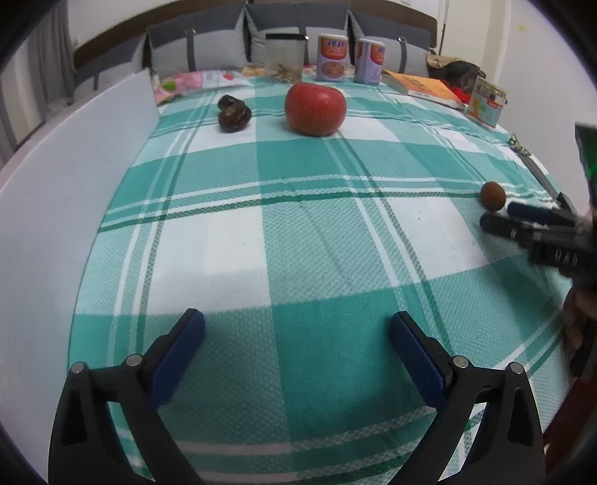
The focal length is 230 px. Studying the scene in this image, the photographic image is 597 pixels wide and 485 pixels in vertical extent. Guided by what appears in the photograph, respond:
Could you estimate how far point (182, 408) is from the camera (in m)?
0.082

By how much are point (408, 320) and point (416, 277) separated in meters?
0.041

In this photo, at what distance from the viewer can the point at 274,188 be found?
0.571 feet

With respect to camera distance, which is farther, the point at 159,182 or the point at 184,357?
the point at 159,182

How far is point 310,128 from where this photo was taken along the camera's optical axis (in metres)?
0.217

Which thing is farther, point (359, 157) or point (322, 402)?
point (359, 157)

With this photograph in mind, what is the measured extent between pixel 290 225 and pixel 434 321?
0.357 feet

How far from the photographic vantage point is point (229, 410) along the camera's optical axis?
8.4cm

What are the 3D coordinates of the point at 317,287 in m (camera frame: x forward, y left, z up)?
(0.125, -0.012, -0.022)

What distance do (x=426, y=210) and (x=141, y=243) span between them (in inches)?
8.74

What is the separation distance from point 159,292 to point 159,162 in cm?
16.1

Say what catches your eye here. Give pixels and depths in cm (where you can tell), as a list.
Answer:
- clear jar (284, 56)
- orange book (425, 90): 40.5 cm
- red apple (315, 108): 19.8 cm
- green checked cloth (299, 239): 14.4 cm
- white board (75, 187)
- small box (487, 101)

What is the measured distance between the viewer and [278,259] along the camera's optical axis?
0.135 m

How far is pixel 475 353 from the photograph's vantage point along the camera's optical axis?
0.095m

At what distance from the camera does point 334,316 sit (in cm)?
11.4

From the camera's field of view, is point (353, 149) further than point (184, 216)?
Yes

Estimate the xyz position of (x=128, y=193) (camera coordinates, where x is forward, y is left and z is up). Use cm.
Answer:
(17.7, 16.2, 5.2)

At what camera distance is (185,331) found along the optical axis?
0.088 m
